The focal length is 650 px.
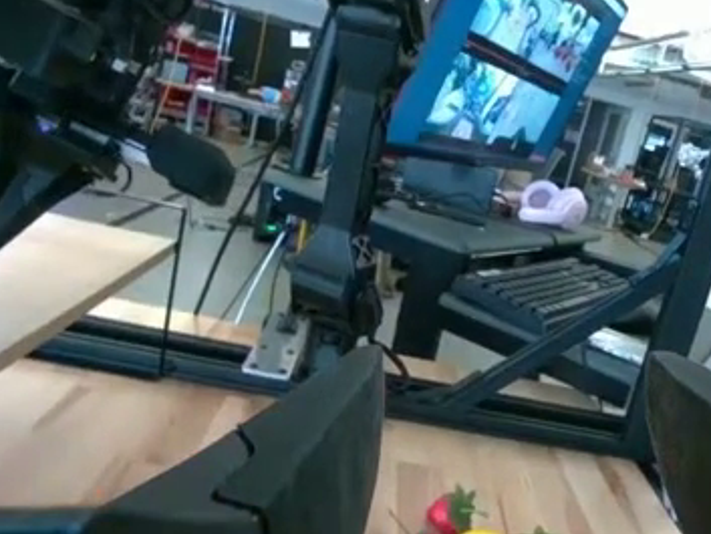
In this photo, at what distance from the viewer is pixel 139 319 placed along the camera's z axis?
0.772 metres

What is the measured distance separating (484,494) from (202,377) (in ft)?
1.013

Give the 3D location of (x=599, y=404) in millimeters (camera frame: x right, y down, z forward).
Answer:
(310, 175, 797)

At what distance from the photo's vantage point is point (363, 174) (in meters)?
0.631

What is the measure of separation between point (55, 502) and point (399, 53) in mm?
449

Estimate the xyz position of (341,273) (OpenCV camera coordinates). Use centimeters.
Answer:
(-1.2, 0.6, 65.6)

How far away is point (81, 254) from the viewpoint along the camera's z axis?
1.836 feet

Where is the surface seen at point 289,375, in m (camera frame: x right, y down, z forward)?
(-0.066, 0.113, 0.700)

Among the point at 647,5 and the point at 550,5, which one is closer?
the point at 550,5

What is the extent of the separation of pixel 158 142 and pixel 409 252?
648mm

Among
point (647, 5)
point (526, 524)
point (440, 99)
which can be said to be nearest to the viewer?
point (526, 524)

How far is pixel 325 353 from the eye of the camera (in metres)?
0.700

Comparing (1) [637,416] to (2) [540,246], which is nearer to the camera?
(1) [637,416]

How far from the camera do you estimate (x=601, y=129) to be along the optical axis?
4059 millimetres

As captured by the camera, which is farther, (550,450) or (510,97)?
(510,97)

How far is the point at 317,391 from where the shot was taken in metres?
0.089

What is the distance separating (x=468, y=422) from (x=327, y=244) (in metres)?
0.244

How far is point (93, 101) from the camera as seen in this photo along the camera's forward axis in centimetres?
35.4

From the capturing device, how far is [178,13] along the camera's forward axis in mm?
374

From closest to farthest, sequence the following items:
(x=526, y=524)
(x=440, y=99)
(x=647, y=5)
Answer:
(x=526, y=524) → (x=440, y=99) → (x=647, y=5)

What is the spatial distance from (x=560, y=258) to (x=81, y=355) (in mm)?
849

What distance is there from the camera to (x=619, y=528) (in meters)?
0.567

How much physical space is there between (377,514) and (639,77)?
13.409ft
